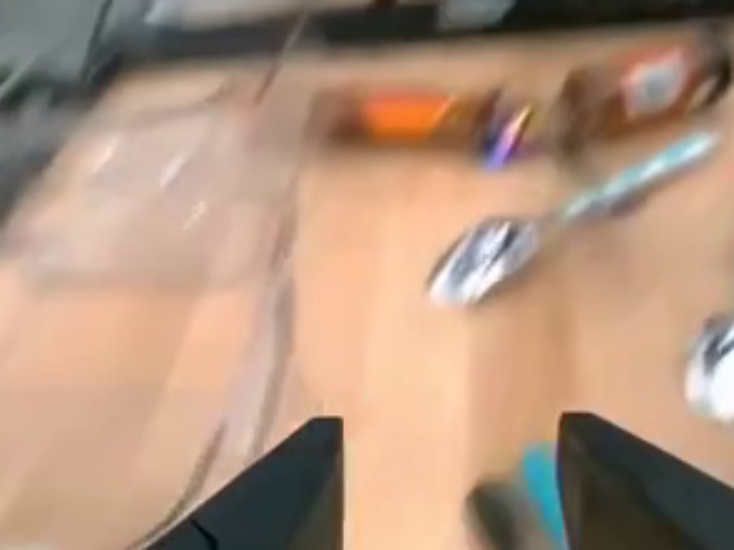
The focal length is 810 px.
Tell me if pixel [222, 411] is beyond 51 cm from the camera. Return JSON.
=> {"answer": false}
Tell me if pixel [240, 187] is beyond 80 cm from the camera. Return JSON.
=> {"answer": false}
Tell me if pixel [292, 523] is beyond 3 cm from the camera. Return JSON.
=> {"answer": true}
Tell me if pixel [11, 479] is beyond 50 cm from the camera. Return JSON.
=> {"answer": false}
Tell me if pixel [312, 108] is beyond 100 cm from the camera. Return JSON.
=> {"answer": false}
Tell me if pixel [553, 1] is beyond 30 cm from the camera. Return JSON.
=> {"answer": true}
